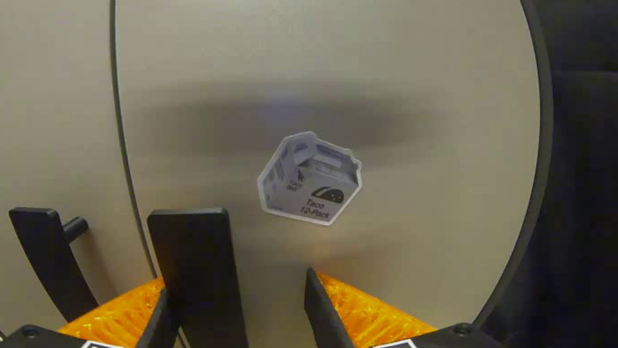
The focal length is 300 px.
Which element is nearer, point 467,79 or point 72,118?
point 72,118

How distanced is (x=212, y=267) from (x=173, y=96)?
8.1cm

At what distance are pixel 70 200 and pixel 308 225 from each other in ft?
0.394

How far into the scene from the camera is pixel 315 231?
13.8 cm

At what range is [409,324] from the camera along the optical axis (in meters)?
0.096

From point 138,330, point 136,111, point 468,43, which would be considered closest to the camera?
point 138,330

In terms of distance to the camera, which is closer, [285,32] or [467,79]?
[285,32]

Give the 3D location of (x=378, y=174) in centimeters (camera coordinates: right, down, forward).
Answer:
(3.3, 0.1, 13.5)

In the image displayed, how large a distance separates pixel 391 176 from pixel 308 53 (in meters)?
0.075

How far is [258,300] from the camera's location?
0.145 meters

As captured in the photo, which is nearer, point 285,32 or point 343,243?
point 285,32

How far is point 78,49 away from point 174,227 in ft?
0.336

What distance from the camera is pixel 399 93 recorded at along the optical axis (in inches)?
4.97

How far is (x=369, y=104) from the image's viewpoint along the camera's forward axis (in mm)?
125

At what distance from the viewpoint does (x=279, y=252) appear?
138mm

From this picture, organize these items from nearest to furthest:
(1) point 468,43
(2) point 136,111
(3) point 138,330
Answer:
(3) point 138,330
(2) point 136,111
(1) point 468,43

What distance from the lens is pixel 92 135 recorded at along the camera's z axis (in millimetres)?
101

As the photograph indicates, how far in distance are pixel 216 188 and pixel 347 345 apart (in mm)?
91

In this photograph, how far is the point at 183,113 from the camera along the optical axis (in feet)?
0.358

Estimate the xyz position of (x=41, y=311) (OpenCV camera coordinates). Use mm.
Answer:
(-183, 123, 118)

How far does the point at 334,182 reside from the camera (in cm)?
13.2

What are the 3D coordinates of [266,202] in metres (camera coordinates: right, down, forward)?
(-0.019, 0.015, 0.128)

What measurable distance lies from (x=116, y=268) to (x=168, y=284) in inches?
1.87
